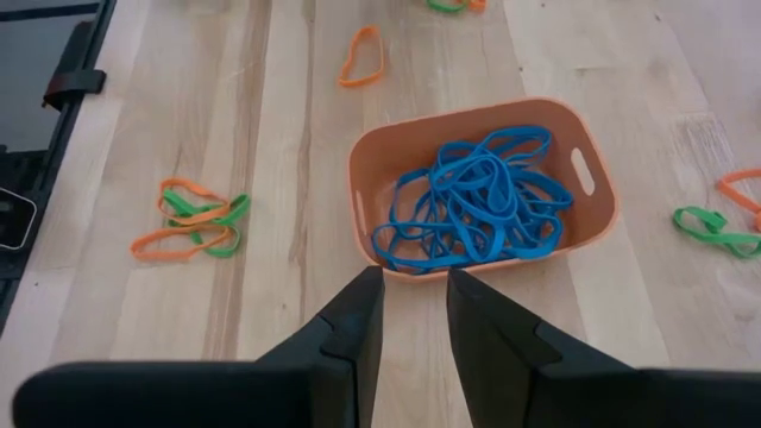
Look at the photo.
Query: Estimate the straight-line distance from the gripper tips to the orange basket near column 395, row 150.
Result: 0.180 m.
